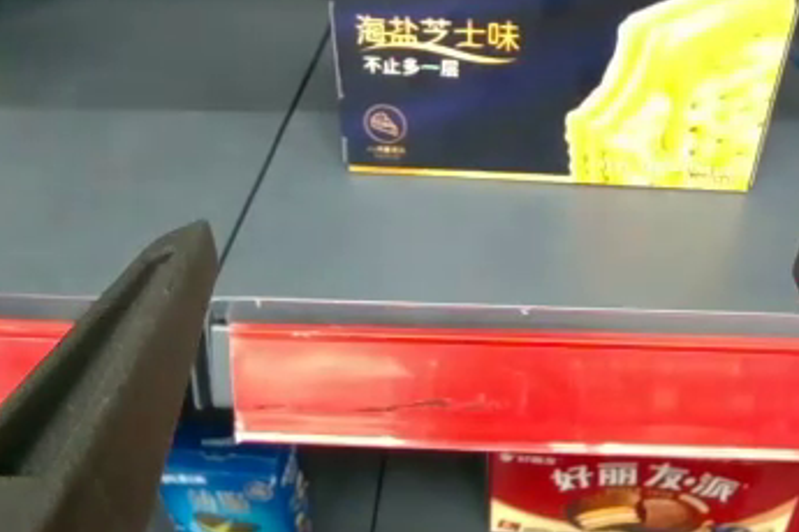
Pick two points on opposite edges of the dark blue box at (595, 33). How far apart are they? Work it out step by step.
Actual size ≈ 16.5 cm
Endpoints: (333, 26), (791, 39)
Size in the image = √((791 - 333)² + (39 - 26)²) = 458 px
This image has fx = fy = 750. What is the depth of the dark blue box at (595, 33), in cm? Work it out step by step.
Distance = focal length × actual size / size in the image = 750 × 16.5 / 458 = 27.0 cm
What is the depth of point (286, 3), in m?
0.485
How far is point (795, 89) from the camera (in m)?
0.373
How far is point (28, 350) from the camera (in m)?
0.252
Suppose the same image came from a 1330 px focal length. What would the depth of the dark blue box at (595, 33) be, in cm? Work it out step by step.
Distance = focal length × actual size / size in the image = 1330 × 16.5 / 458 = 47.9 cm
